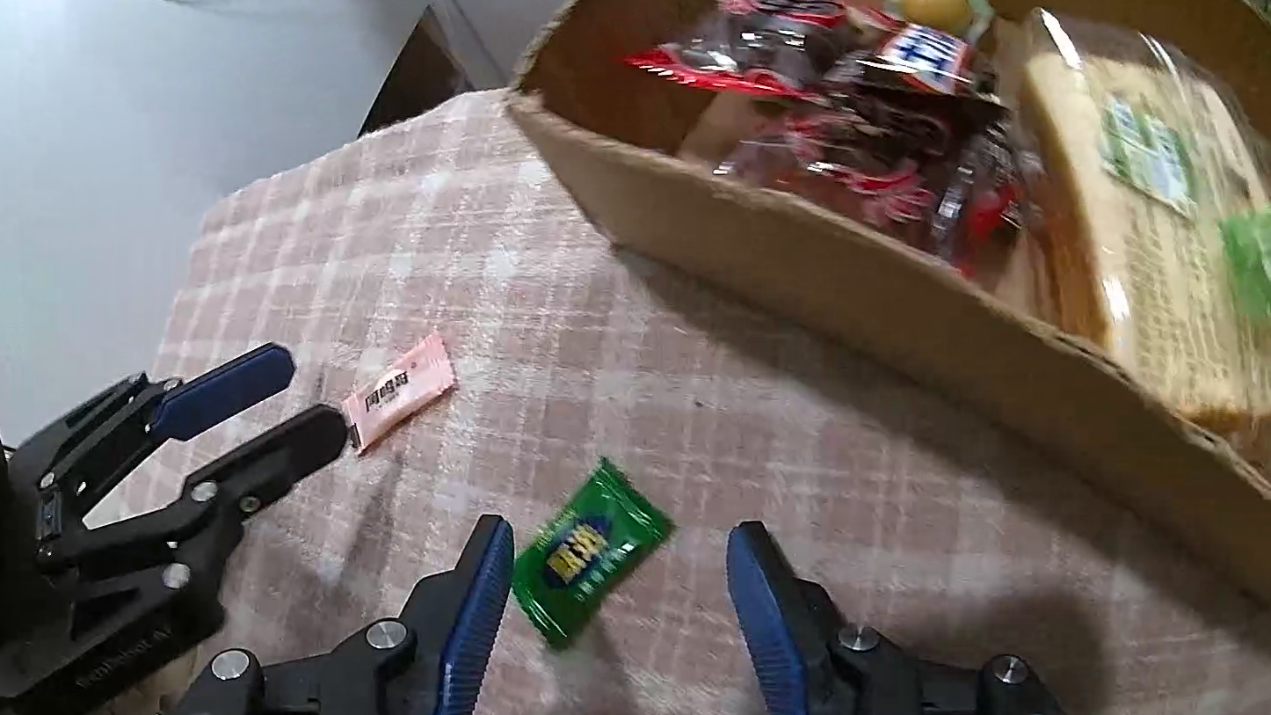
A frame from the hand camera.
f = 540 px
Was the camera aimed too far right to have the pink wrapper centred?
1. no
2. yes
2.
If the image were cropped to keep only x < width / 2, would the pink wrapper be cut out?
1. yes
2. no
2.
